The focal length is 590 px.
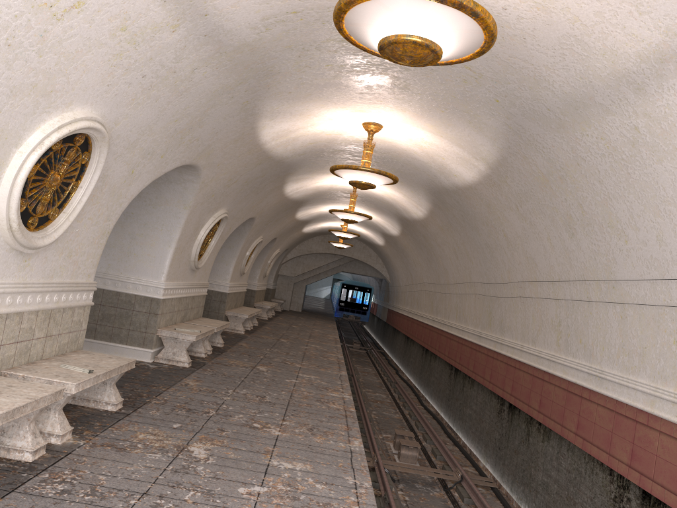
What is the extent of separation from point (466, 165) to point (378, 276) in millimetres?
21786

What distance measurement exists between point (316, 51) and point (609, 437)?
492cm

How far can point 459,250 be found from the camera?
12309 mm

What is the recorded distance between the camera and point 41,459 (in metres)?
4.32

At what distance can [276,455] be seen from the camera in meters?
5.39

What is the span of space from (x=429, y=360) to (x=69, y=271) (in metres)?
12.5

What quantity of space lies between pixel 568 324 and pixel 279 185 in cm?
672

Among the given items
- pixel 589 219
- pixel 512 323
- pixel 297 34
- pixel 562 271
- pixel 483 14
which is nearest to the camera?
pixel 483 14

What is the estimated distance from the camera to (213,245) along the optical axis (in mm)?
11176

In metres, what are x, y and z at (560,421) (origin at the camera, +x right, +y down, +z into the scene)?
(2.74, 2.06, 7.23)

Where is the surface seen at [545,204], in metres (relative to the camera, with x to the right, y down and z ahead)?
(2.52, -0.60, 7.11)

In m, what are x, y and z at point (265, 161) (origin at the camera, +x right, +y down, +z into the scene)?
(-1.20, -1.53, 9.66)

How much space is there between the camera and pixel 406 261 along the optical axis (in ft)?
66.9

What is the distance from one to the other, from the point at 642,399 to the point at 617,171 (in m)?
2.16

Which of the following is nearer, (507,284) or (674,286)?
(674,286)

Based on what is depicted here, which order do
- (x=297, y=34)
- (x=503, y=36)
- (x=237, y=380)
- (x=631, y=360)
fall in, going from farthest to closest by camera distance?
(x=237, y=380)
(x=631, y=360)
(x=297, y=34)
(x=503, y=36)

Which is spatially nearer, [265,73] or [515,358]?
[265,73]

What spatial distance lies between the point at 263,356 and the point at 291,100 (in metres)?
6.03

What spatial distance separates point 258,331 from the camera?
16.5 metres

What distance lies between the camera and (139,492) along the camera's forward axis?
13.2 feet

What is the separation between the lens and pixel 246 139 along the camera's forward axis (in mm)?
8041

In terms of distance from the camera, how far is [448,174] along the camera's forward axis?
9.44 m

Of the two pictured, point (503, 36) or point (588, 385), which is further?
point (588, 385)
